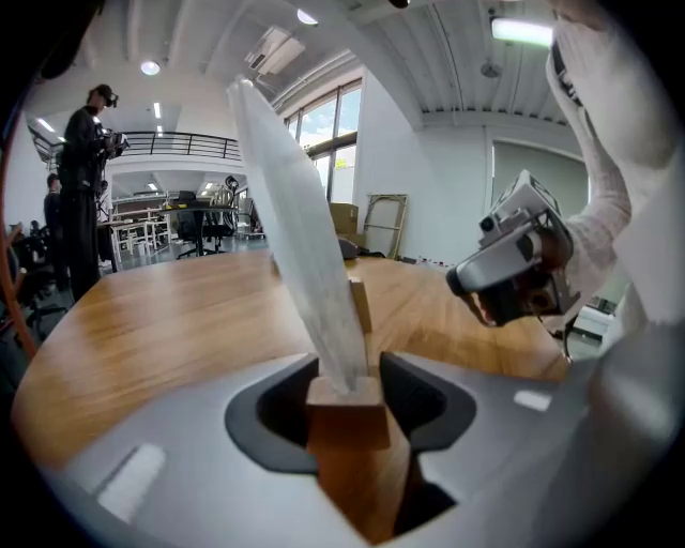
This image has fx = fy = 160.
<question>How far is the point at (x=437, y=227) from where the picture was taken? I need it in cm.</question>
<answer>The camera is 214.9 centimetres from the point at (x=437, y=227).</answer>
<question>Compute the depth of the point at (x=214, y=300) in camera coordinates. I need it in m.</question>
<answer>Roughly 0.238 metres from the viewpoint.</answer>
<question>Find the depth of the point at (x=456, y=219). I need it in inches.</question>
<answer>About 77.4 inches.</answer>
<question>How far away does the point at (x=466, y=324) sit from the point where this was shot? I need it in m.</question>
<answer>Depth: 0.223 metres.</answer>
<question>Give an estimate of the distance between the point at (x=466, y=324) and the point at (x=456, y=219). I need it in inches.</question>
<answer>Estimated: 93.5 inches.</answer>
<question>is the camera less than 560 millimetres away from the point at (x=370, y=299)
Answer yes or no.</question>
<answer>yes</answer>
